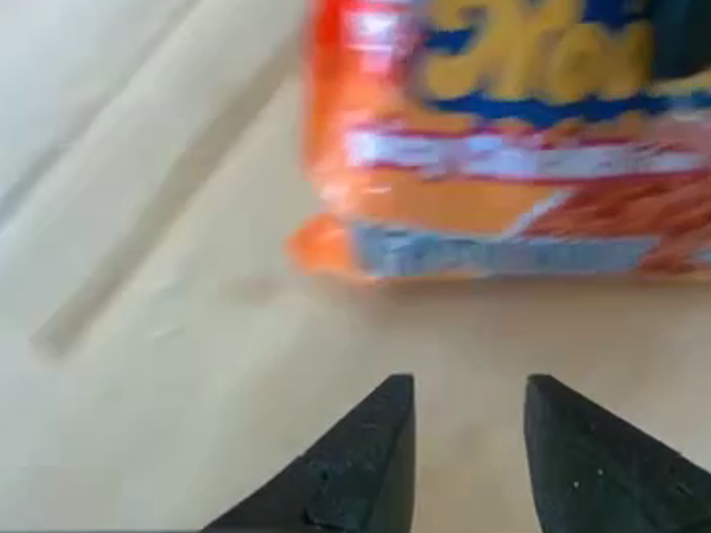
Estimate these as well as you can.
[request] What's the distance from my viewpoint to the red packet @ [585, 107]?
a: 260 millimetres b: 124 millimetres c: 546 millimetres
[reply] b
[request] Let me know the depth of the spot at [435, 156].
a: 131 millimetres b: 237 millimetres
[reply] a
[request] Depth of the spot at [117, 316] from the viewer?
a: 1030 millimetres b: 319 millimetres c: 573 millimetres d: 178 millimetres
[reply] d
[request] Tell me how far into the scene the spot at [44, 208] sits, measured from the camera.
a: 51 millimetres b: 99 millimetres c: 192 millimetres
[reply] c
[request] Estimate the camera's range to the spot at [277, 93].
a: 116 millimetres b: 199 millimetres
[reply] b
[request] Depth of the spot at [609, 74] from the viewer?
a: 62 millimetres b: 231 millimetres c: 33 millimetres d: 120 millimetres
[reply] d
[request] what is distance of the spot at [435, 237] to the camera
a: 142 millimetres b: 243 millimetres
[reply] a
